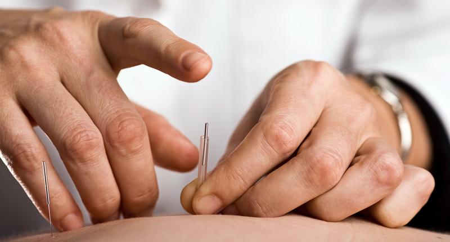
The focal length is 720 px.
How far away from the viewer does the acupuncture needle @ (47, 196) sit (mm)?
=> About 358 mm.
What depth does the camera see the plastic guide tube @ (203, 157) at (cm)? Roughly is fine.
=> It's 36 cm away.
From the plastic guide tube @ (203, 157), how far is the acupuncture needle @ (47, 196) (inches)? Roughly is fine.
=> Around 3 in, point to point.
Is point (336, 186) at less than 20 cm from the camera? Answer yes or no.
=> No
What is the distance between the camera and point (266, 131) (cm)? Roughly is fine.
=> 34 cm, roughly.
